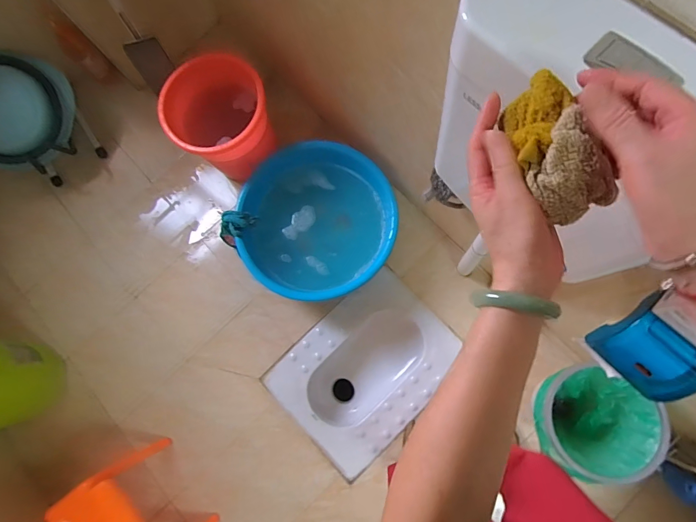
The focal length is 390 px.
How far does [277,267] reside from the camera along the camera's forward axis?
1231 millimetres

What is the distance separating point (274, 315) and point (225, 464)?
1.604ft

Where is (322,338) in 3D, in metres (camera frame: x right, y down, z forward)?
(-0.083, 0.254, 1.285)

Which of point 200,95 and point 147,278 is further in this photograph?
point 147,278

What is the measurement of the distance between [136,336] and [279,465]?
63.7 centimetres

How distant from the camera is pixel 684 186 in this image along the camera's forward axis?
0.228 metres

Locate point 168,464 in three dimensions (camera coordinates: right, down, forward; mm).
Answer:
(-565, 639, 1239)

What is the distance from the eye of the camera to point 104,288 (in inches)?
55.24

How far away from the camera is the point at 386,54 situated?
0.792 metres

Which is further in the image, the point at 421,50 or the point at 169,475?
the point at 169,475

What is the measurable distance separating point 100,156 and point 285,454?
1296mm

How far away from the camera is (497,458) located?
29.0 centimetres

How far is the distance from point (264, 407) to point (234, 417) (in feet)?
0.333

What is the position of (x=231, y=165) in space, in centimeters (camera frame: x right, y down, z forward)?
(-38.4, -31.6, 129.2)

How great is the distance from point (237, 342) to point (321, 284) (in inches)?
14.15

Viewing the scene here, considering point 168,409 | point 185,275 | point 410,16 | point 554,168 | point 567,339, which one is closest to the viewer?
point 554,168

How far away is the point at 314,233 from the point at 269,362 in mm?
453

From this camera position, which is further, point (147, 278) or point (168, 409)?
point (147, 278)

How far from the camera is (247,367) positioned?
131.8 cm

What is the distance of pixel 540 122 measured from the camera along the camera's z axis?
28.9 centimetres

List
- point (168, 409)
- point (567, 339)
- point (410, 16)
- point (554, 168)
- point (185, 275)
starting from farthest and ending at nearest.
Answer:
point (185, 275) > point (168, 409) > point (567, 339) > point (410, 16) > point (554, 168)

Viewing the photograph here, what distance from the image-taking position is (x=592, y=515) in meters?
0.569

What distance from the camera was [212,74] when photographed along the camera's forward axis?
1.188 metres
